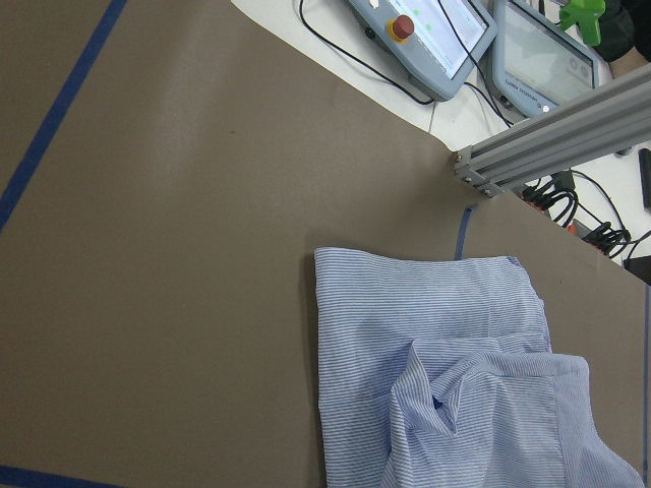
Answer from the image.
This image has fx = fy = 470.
Input: How far does the point at (268, 388) sit from the point at (115, 453)? Report lengths in mm.
Output: 116 mm.
Input: How far from the camera would you say the point at (268, 388) is? Report lengths in mm.
Output: 378 mm.
Input: Which sits further from the lens, the point at (488, 24) or the point at (115, 453)?
Output: The point at (488, 24).
Input: how far away is the point at (164, 164) from the camera in this shot
Report lengths in mm.
Output: 368 mm.
